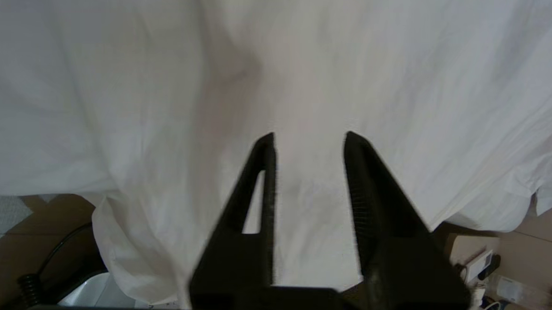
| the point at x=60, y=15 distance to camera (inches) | 5 |
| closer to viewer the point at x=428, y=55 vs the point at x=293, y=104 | point at x=293, y=104 |
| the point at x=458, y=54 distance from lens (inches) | 7 |
